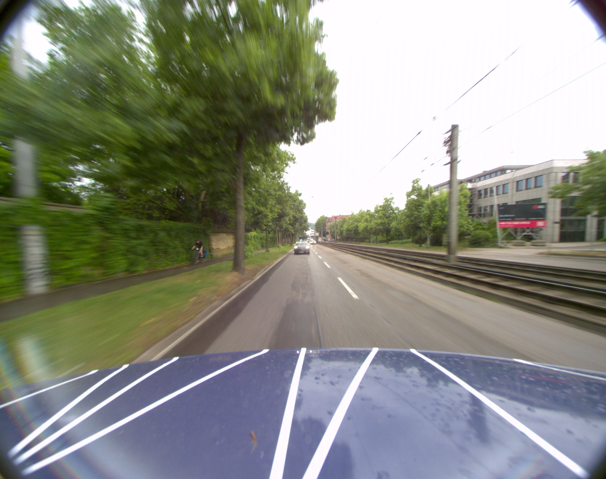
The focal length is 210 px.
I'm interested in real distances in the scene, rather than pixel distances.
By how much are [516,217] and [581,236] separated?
37.4 feet

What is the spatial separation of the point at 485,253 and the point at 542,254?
14.9 ft

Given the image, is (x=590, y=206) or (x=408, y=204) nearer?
(x=590, y=206)

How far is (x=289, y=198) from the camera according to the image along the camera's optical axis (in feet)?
81.8

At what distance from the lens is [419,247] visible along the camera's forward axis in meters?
34.5

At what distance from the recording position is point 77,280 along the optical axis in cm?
700

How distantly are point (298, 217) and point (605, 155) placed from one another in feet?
112

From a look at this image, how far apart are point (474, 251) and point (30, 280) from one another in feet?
114

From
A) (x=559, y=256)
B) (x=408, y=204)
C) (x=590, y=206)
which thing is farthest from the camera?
(x=408, y=204)

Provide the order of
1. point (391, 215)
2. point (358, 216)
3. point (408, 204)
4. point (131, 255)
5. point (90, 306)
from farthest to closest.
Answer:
point (358, 216)
point (391, 215)
point (408, 204)
point (131, 255)
point (90, 306)

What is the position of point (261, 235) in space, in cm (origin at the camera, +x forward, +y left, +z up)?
(3615, 727, 101)

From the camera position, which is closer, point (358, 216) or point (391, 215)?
point (391, 215)

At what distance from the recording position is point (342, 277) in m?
8.99

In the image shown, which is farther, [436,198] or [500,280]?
[436,198]

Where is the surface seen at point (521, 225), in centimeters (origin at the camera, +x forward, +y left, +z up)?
(2763, -2815, 209)

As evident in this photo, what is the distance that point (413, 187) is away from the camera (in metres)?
37.0

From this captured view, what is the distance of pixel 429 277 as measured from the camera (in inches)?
310

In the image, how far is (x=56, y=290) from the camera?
6.39 metres

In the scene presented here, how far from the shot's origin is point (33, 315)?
468 centimetres

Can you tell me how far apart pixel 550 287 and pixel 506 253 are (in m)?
20.3

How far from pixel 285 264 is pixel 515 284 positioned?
429 inches

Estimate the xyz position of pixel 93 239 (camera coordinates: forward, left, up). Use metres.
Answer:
(7.50, 7.41, 0.10)

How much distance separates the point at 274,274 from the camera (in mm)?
10262
